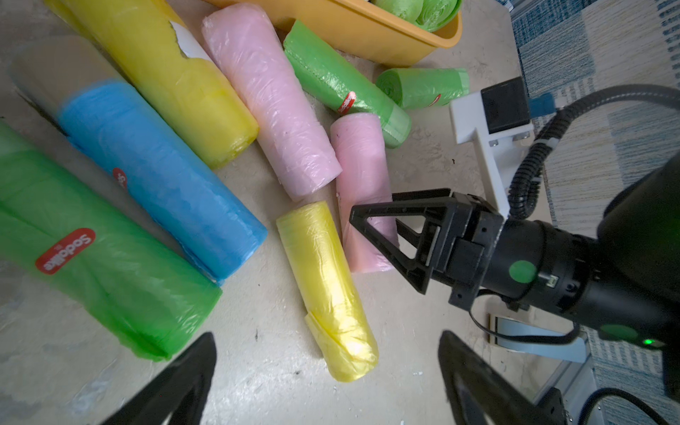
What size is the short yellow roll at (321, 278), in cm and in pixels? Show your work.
True size ≈ 12.8 cm
Edge pixels: (297, 208), (357, 379)
Apparent size = √((357 - 297)² + (379 - 208)²) = 181 px
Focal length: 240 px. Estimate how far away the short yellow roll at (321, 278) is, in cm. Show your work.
Depth = focal length · true size / apparent size = 240 · 12.8 / 181 = 17.0 cm
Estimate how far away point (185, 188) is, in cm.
13.5
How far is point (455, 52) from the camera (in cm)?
39.4
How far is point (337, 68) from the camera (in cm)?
20.6
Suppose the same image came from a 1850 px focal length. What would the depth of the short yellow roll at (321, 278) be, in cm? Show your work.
Depth = focal length · true size / apparent size = 1850 · 12.8 / 181 = 130.8 cm
